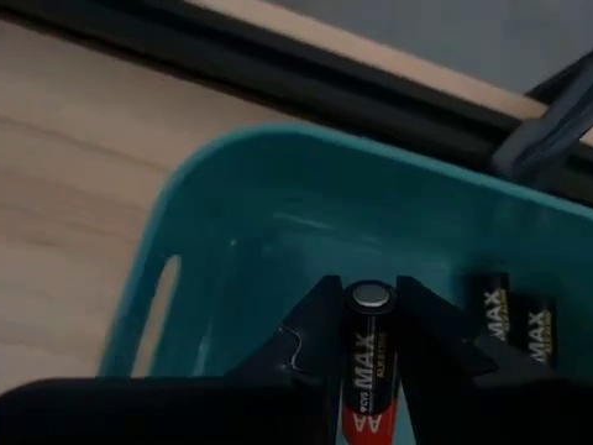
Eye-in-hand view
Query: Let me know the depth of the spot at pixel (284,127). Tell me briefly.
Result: Its depth is about 9.3 centimeters.
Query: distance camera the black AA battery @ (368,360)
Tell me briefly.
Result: That's 9.3 centimeters.
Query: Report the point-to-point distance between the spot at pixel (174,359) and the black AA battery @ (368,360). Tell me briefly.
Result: Around 7.1 centimeters, point to point.
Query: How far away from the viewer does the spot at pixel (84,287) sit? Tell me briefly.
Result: 14.5 centimeters or so.
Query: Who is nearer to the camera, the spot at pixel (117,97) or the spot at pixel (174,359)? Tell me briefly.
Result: the spot at pixel (174,359)
